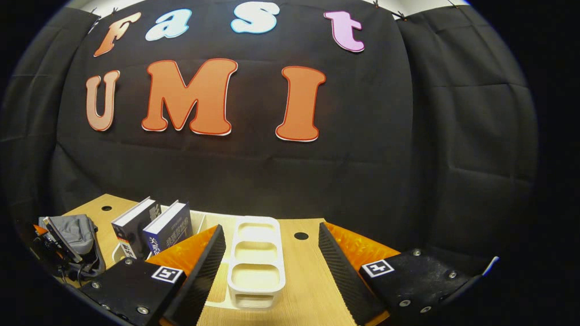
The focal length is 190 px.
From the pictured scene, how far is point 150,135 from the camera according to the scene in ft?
1.69

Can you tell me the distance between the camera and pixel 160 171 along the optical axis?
1.881ft

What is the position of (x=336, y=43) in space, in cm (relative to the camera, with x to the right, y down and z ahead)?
(20.2, -51.2, 54.8)

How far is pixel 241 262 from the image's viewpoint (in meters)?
0.26

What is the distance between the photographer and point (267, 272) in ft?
0.81

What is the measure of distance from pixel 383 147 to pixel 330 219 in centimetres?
40.8

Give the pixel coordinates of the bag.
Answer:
(72, 229)

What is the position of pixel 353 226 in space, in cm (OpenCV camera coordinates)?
(30.6, 34.2, 78.2)

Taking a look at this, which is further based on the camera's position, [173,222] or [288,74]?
[288,74]

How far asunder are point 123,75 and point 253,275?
857 mm

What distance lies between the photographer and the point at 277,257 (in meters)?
0.28

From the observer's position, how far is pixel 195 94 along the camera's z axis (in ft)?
1.66

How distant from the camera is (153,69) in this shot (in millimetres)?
438

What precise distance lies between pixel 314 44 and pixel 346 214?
79.1 cm

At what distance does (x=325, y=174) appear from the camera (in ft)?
2.25

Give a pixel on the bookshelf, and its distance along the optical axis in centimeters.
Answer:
(201, 219), 37.7 centimeters

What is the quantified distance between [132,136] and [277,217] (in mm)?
692

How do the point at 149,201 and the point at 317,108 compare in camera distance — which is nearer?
the point at 149,201

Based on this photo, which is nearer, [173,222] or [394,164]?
[173,222]
